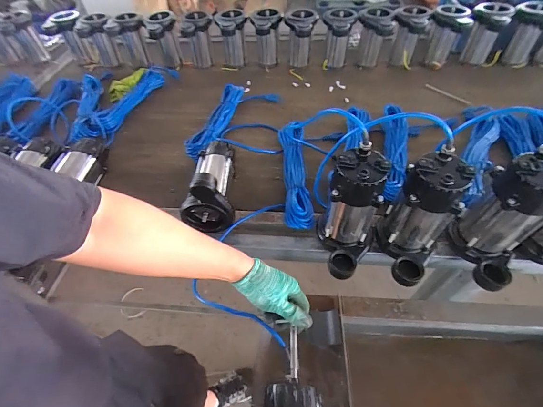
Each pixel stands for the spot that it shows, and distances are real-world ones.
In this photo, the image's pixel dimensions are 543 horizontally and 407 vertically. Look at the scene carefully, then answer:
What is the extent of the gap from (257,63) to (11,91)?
3.357ft

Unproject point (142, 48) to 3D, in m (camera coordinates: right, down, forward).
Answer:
(-0.560, -0.669, 1.232)

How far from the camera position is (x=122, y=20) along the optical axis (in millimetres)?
1134

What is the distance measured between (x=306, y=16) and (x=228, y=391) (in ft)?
4.703

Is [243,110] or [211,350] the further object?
[211,350]

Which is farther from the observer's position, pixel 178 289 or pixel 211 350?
pixel 178 289

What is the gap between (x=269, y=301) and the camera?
46.6 centimetres

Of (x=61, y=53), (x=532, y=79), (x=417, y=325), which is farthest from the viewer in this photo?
(x=61, y=53)

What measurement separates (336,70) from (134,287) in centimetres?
137.9

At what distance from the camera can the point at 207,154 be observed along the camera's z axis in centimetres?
75.9

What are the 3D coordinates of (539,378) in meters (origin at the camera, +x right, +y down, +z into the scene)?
(0.504, 0.328, 0.583)

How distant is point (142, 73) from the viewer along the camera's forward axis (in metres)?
1.155

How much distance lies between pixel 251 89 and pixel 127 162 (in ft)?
1.798

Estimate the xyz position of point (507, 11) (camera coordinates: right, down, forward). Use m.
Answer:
(0.814, -0.668, 1.032)

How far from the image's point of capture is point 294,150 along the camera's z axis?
32.81 inches

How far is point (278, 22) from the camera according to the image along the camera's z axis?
1.103m

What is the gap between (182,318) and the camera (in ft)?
4.475

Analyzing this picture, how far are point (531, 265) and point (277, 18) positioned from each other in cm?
108.3

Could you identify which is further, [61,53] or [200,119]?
[61,53]

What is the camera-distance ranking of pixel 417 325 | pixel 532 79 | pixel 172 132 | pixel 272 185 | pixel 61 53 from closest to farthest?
pixel 417 325 < pixel 272 185 < pixel 172 132 < pixel 532 79 < pixel 61 53

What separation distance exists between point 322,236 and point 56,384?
51.2 centimetres

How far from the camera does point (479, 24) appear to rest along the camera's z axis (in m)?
1.067

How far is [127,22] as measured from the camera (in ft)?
3.737
